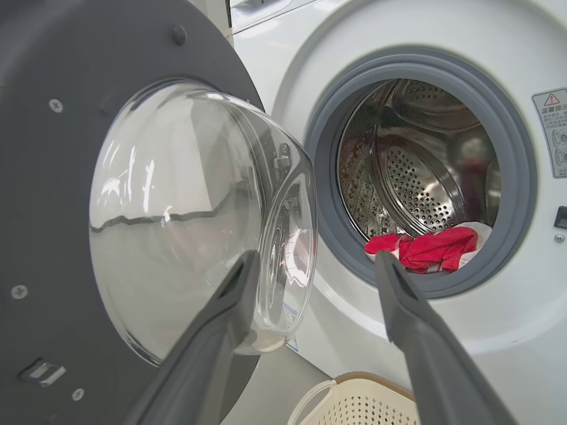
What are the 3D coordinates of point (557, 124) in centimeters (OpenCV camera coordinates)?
(24.4, -8.0, 23.9)

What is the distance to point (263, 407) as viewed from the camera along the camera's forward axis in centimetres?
59.4

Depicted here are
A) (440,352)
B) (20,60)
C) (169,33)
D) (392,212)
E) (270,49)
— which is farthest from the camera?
(392,212)

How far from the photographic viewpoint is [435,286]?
1.217 ft

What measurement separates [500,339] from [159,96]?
43.9 cm

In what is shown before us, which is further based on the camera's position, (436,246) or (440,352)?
(436,246)

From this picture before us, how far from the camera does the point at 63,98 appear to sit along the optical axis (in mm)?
177

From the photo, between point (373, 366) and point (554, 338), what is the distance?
297mm

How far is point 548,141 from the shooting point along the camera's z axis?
24.7cm

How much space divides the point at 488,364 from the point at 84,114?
18.61 inches

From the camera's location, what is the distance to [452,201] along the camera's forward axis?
659 millimetres

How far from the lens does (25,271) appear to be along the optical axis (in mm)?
153

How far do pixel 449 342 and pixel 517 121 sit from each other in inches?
11.72

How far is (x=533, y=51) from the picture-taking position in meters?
0.238

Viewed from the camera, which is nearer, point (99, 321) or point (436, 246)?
point (99, 321)

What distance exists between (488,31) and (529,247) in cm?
21.7

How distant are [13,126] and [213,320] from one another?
0.156 meters

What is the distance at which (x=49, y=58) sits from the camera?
17.0 cm

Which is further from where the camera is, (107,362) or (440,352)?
(107,362)

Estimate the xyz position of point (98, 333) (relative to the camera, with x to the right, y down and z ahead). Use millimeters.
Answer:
(-118, 77, 187)

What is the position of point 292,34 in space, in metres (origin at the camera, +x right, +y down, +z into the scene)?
(0.012, -0.247, 0.419)

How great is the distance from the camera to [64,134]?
6.95 inches

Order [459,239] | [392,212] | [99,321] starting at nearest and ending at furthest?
[99,321] → [459,239] → [392,212]
